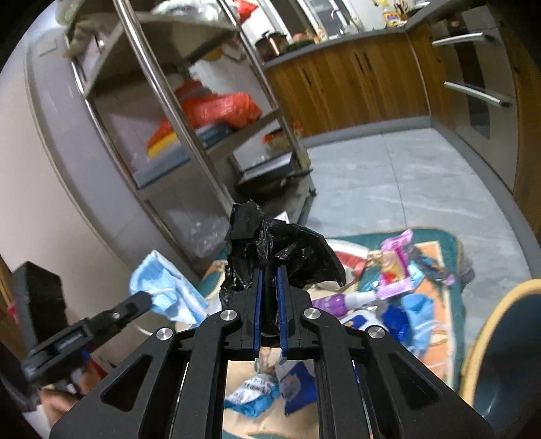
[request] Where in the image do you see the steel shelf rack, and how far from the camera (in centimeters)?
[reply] (162, 101), 32.6 cm
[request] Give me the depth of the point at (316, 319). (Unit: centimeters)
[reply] The z-distance from the camera to the point at (316, 319) is 7.4 cm.
